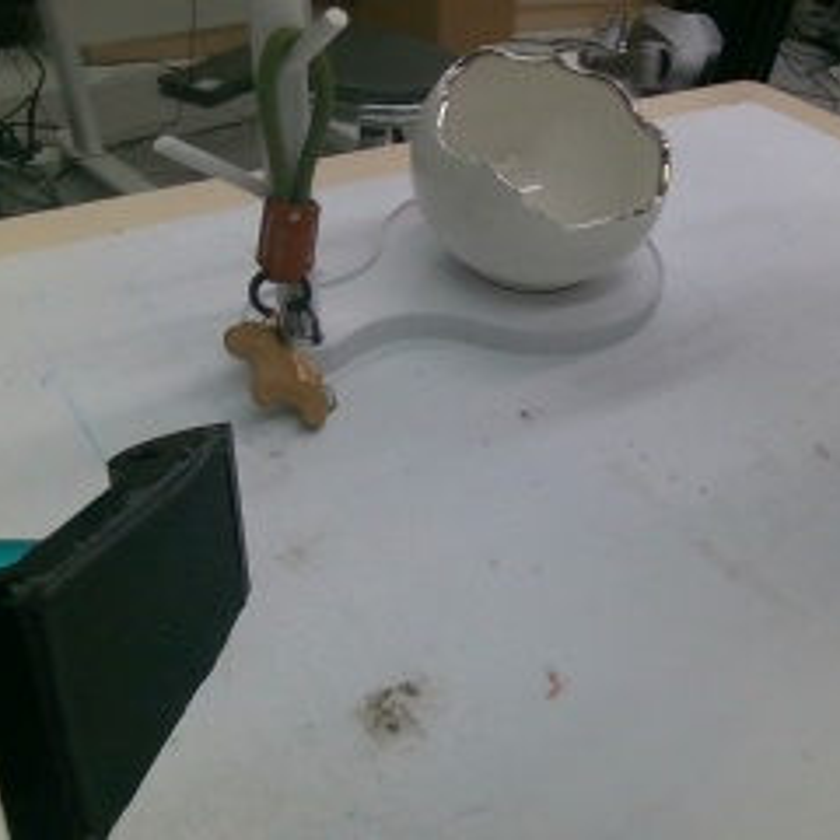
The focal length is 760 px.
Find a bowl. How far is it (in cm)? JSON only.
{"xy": [540, 162], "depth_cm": 44.4}
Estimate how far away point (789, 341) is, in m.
0.441
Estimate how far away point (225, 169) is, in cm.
31.4
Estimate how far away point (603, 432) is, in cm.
36.4
